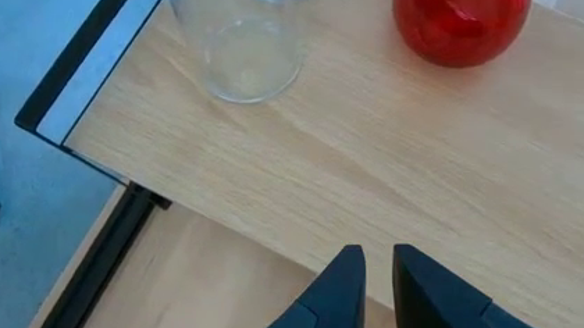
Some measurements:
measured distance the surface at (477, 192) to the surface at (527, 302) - 0.058 m
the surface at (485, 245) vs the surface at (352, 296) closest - the surface at (352, 296)
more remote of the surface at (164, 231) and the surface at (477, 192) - the surface at (164, 231)
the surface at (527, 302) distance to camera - 0.204 m
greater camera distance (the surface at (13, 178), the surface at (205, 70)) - the surface at (13, 178)
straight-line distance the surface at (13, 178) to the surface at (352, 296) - 1.426 m
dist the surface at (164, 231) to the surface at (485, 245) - 0.258 m
